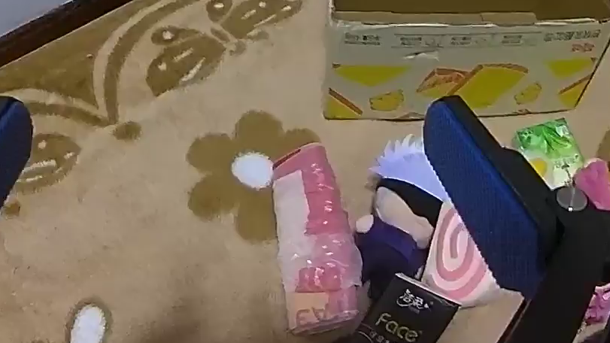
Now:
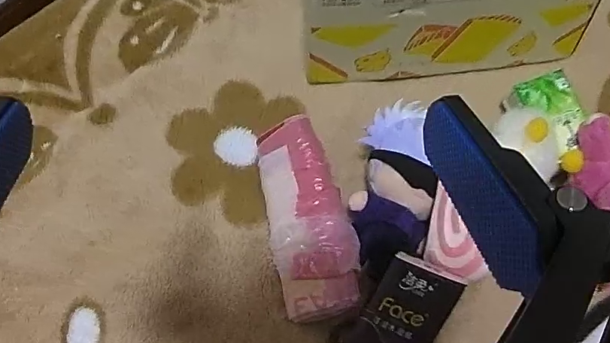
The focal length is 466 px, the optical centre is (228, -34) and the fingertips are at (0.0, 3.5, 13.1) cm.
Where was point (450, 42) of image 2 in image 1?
[460, 86]
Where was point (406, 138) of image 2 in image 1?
[414, 169]
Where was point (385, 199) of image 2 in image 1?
[389, 225]
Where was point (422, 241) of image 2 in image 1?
[420, 267]
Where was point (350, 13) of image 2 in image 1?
[369, 52]
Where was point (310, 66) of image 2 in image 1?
[328, 102]
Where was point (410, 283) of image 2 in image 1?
[407, 300]
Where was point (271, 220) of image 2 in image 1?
[281, 238]
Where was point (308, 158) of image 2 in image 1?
[320, 182]
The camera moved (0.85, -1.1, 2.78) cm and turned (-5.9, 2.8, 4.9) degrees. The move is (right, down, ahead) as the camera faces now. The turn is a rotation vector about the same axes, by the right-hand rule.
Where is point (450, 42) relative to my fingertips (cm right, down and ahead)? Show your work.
Match in image 1: (460, 86)
Lens distortion: too large to triangulate
Depth ≈ 31.5 cm
Right of the camera ≈ 16.5 cm
Down from the camera ≈ 5.7 cm
From the fingertips = (right, down, depth) − fingertips = (16.5, 5.7, 31.5) − (0.0, 3.5, 13.1) = (16.5, 2.2, 18.4) cm
Would closing now pinch that exact spot? no
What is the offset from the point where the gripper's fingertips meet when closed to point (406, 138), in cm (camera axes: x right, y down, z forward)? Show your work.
Match in image 1: (414, 169)
Lens distortion: too large to triangulate
Depth ≈ 25.7 cm
Right of the camera ≈ 10.9 cm
Down from the camera ≈ 10.5 cm
From the fingertips = (right, down, depth) − fingertips = (10.9, 10.5, 25.7) − (0.0, 3.5, 13.1) = (10.9, 7.0, 12.6) cm
Would closing now pinch that exact spot? no
